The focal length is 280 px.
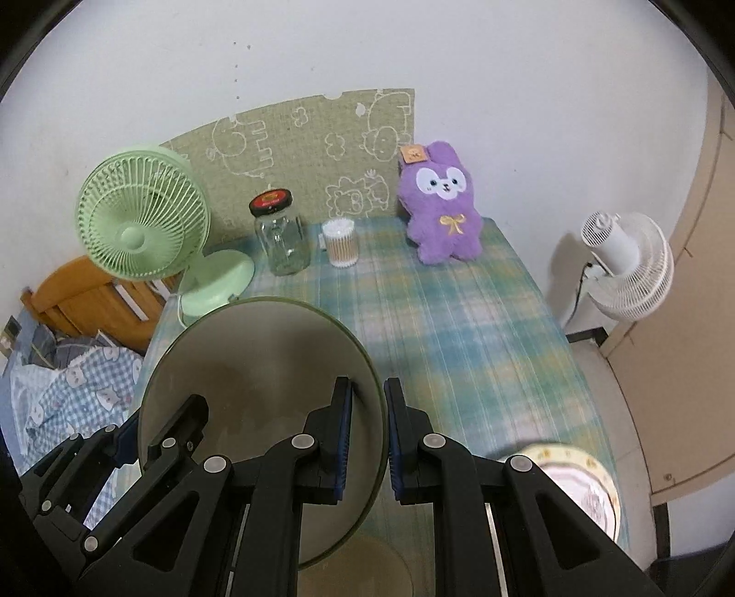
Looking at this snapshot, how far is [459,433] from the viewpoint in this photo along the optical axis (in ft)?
0.956

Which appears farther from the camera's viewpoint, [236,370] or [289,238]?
[289,238]

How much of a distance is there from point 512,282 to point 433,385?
9.40 inches

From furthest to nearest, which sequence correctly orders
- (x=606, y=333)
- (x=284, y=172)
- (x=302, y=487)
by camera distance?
1. (x=606, y=333)
2. (x=284, y=172)
3. (x=302, y=487)

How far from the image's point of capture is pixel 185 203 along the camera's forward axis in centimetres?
28.3

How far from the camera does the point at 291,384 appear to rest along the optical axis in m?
0.155

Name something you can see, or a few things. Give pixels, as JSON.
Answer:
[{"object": "white floor fan", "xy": [625, 267]}]

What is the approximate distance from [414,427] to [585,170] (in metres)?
0.749

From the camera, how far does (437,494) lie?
0.065 meters

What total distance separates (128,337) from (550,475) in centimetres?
114.0

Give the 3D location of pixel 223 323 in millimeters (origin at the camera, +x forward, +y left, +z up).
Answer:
(138, 76, -5)

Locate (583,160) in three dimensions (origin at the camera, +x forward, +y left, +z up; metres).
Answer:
(0.446, -0.517, 0.366)

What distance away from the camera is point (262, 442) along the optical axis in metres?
0.151

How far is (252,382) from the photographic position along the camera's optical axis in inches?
6.07

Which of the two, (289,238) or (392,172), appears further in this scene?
(392,172)

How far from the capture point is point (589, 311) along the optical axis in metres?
0.932

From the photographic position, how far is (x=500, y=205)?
1.827ft

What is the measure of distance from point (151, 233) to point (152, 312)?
1.768 ft
